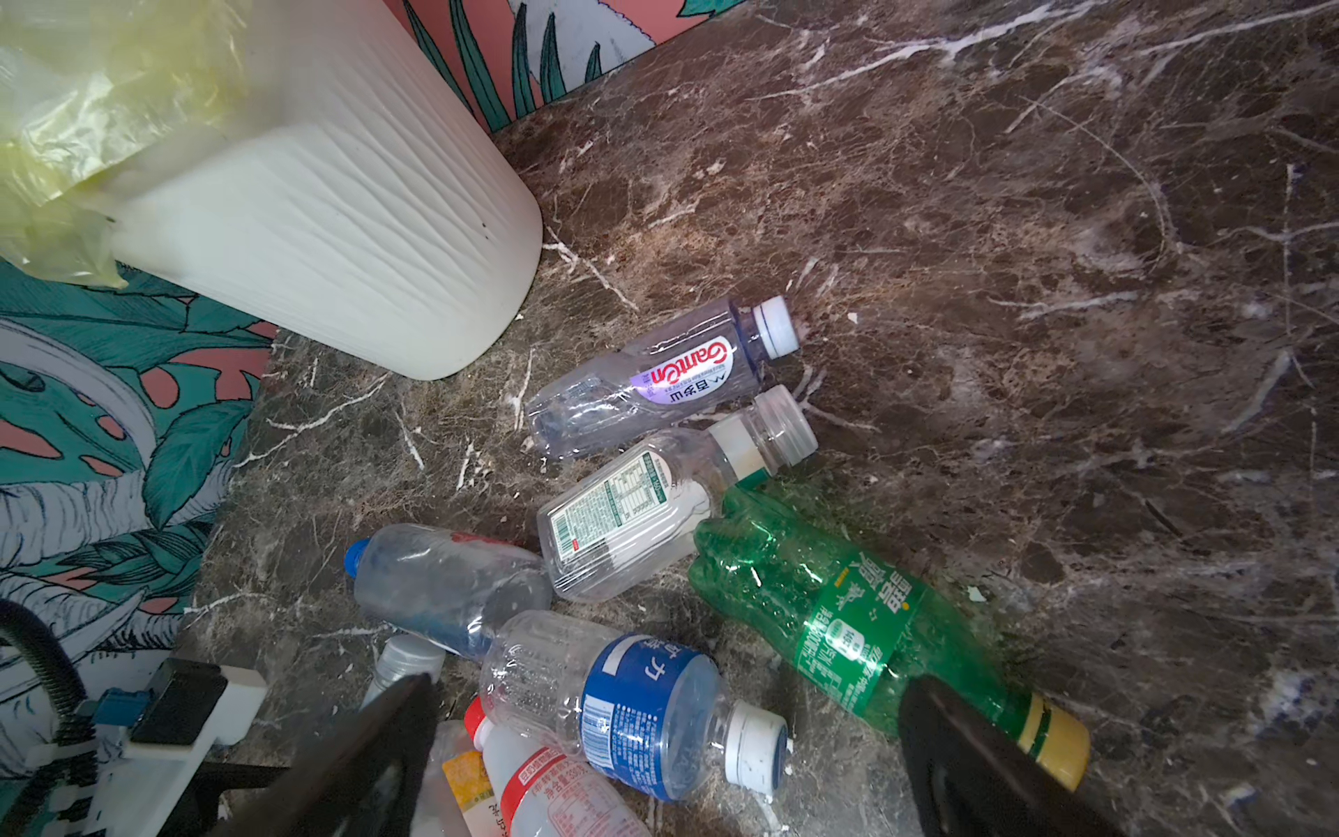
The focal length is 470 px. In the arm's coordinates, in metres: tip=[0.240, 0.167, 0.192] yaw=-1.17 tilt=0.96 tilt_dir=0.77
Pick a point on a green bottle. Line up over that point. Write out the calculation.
Green bottle: pixel (834, 609)
Spot straight below the gripper: (798, 672)
Offset right in the picture ≈ 0.020 m
Offset up in the picture ≈ 0.023 m
Picture right, in the arm's axes = (cos(yaw), sin(yaw)) = (cos(-1.17), sin(-1.17)) = (0.390, -0.921)
Picture up, in the arm's axes = (-sin(yaw), cos(yaw)) = (0.921, 0.390)
Move = offset right × picture right + offset up × picture up = 0.020 × (0.390, -0.921) + 0.023 × (0.921, 0.390) = (0.029, -0.009) m
Target = tip + move = (0.240, 0.167) + (0.029, -0.009) = (0.269, 0.158) m
Distance to move = √(0.029² + (-0.009)²) = 0.030 m
Lined up already (within 0.02 m)? 0.030 ≥ 0.02, so no
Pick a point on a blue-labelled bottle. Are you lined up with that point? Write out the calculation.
Blue-labelled bottle: pixel (637, 710)
Spot straight below the gripper: (798, 672)
Offset right in the picture ≈ -0.073 m
Offset up in the picture ≈ -0.015 m
Picture right, in the arm's axes = (cos(yaw), sin(yaw)) = (cos(-1.17), sin(-1.17)) = (0.390, -0.921)
Picture up, in the arm's axes = (-sin(yaw), cos(yaw)) = (0.921, 0.390)
Move = offset right × picture right + offset up × picture up = -0.073 × (0.390, -0.921) + (-0.015) × (0.921, 0.390) = (-0.042, 0.061) m
Target = tip + move = (0.240, 0.167) + (-0.042, 0.061) = (0.198, 0.228) m
Distance to move = √((-0.042)² + 0.061²) = 0.074 m
Lined up (within 0.02 m)? 0.074 ≥ 0.02, so no
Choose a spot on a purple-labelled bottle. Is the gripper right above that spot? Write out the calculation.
Purple-labelled bottle: pixel (667, 377)
Spot straight below the gripper: (798, 672)
Offset right in the picture ≈ -0.059 m
Offset up in the picture ≈ 0.147 m
Picture right, in the arm's axes = (cos(yaw), sin(yaw)) = (cos(-1.17), sin(-1.17)) = (0.390, -0.921)
Picture up, in the arm's axes = (-sin(yaw), cos(yaw)) = (0.921, 0.390)
Move = offset right × picture right + offset up × picture up = -0.059 × (0.390, -0.921) + 0.147 × (0.921, 0.390) = (0.112, 0.112) m
Target = tip + move = (0.240, 0.167) + (0.112, 0.112) = (0.352, 0.279) m
Distance to move = √(0.112² + 0.112²) = 0.158 m
Lined up (within 0.02 m)? 0.158 ≥ 0.02, so no
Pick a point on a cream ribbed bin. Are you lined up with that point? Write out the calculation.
Cream ribbed bin: pixel (326, 217)
Spot straight below the gripper: (798, 672)
Offset right in the picture ≈ -0.240 m
Offset up in the picture ≈ 0.244 m
Picture right, in the arm's axes = (cos(yaw), sin(yaw)) = (cos(-1.17), sin(-1.17)) = (0.390, -0.921)
Picture up, in the arm's axes = (-sin(yaw), cos(yaw)) = (0.921, 0.390)
Move = offset right × picture right + offset up × picture up = -0.240 × (0.390, -0.921) + 0.244 × (0.921, 0.390) = (0.131, 0.316) m
Target = tip + move = (0.240, 0.167) + (0.131, 0.316) = (0.371, 0.483) m
Distance to move = √(0.131² + 0.316²) = 0.342 m
Lined up (within 0.02 m)? 0.342 ≥ 0.02, so no
